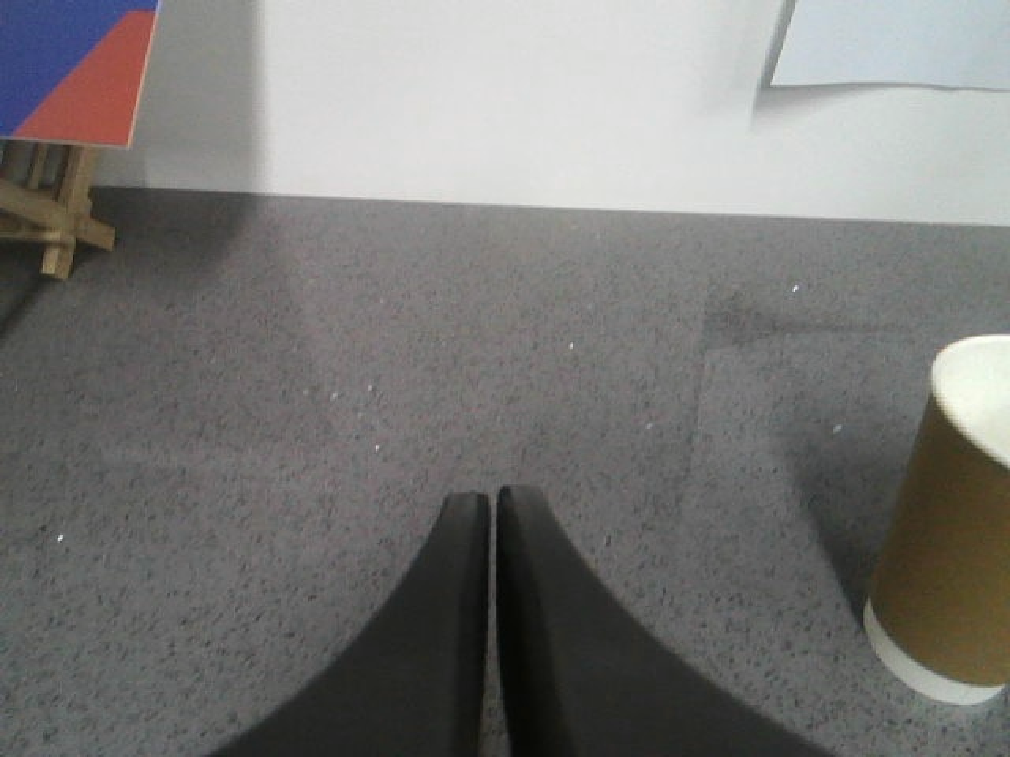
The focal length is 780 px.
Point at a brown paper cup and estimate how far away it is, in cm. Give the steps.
Position in the image: (938, 606)
Opposite edges: (936, 358), (936, 697)
Apparent size = 697 - 358 = 339 px
Physical size: about 13.6 cm
Depth = focal length * physical size / apparent size = 780 * 13.6 / 339 = 31.3 cm
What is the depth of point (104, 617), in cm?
33.2
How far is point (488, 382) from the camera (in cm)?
46.1
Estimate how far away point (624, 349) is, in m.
0.496
